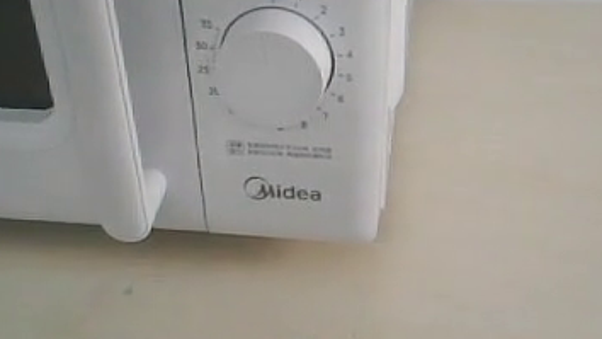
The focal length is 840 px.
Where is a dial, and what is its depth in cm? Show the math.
Location: (274, 68)
Opposite edges: (248, 124), (297, 16)
Span in pixels = √((297 - 248)² + (124 - 16)²) = 119 px
Actual span ≈ 4.9 cm
Depth = focal length × actual span / span in pixels = 840 × 4.9 / 119 = 34.6 cm
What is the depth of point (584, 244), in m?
0.414
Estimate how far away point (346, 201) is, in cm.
37.1
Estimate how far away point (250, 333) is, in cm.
36.5
